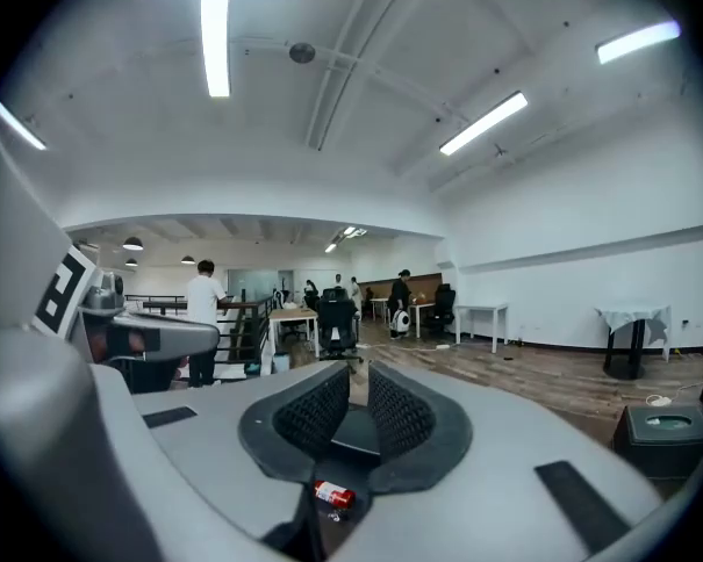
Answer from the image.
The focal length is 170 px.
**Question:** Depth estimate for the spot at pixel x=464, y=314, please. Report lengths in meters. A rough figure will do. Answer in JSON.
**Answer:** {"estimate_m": 3.61}

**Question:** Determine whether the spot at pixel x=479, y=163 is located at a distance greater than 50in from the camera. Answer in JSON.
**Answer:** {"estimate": true}

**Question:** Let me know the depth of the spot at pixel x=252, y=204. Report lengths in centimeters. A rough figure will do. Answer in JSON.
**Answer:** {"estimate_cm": 229}

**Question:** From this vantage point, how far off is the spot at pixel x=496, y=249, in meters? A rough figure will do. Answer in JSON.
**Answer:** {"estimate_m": 2.73}

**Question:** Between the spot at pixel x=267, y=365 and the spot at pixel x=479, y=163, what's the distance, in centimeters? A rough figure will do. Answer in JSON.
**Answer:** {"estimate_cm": 507}

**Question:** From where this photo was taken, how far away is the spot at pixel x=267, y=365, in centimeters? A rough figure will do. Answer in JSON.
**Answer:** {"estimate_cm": 243}

